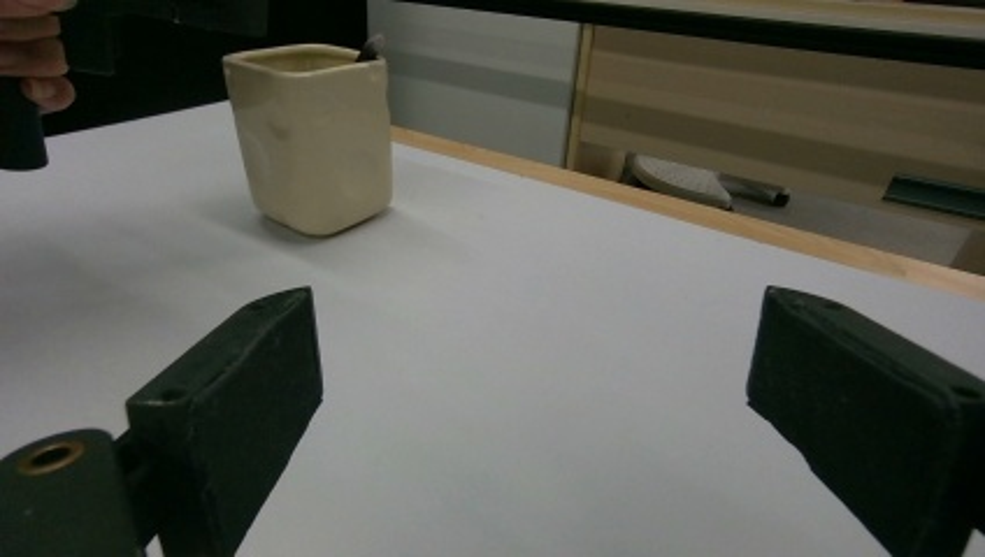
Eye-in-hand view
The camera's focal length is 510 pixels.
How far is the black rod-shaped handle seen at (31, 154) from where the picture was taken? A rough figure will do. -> Approximately 25 centimetres.
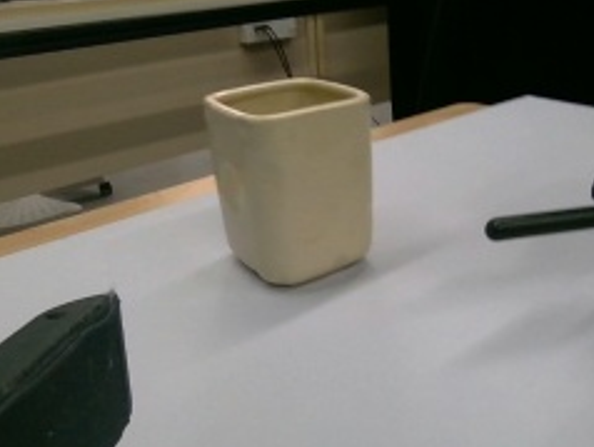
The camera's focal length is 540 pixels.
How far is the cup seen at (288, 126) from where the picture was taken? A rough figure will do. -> Approximately 28 centimetres.
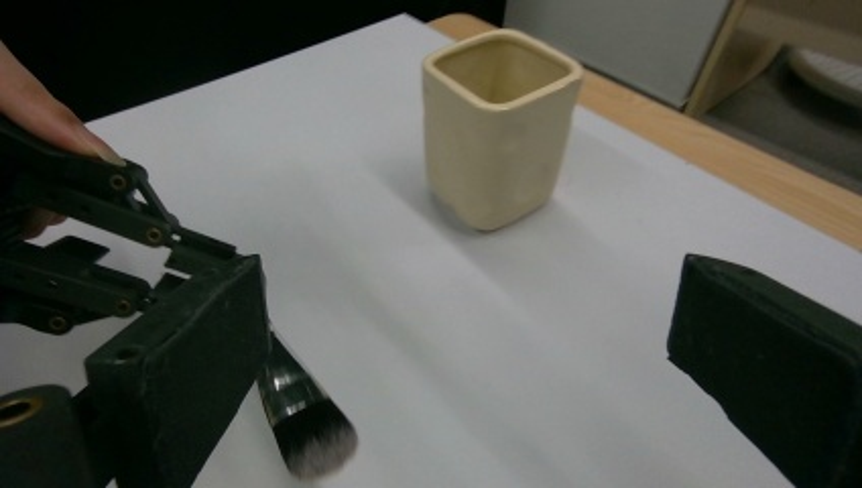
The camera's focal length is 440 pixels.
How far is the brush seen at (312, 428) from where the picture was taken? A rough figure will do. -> Approximately 22 centimetres.
